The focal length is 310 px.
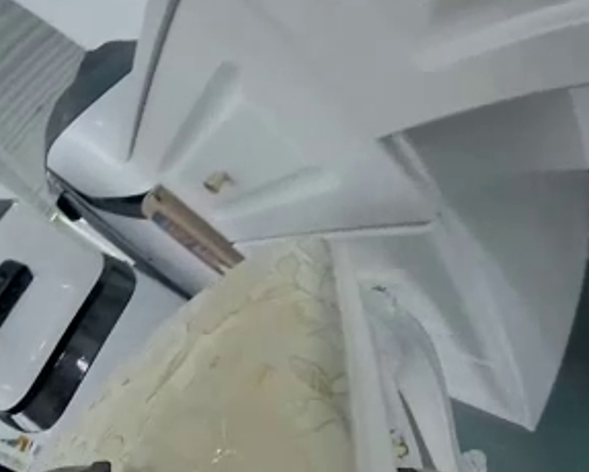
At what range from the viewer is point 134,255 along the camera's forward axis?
34.48 inches

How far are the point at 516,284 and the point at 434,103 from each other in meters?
0.149

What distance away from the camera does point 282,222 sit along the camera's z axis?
1.134ft

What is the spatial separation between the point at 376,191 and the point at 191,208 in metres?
0.323

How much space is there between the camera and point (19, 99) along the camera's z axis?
2.378m

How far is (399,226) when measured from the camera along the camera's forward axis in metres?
0.240

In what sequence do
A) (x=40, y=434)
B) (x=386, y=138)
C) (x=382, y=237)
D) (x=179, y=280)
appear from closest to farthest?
(x=386, y=138) < (x=382, y=237) < (x=40, y=434) < (x=179, y=280)

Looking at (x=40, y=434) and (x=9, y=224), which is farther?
(x=9, y=224)

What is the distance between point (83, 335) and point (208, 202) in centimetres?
47.4

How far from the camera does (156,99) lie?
0.902ft

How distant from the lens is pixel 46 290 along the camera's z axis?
0.564 meters

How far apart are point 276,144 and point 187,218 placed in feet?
0.906

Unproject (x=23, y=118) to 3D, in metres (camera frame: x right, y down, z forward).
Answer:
(-2.713, -1.429, 2.582)

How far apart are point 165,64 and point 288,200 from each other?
0.155m

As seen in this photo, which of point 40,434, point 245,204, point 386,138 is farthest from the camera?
point 40,434

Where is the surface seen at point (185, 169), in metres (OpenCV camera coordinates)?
(-0.127, -0.084, 0.367)

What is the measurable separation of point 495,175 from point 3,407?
2.718 ft

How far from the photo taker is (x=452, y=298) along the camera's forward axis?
0.894 ft

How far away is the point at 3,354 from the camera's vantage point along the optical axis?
442mm

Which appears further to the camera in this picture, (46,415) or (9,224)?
(9,224)

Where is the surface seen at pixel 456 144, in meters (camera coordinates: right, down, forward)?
(0.084, -0.050, 0.161)

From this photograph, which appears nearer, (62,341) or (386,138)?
(386,138)

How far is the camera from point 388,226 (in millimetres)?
248
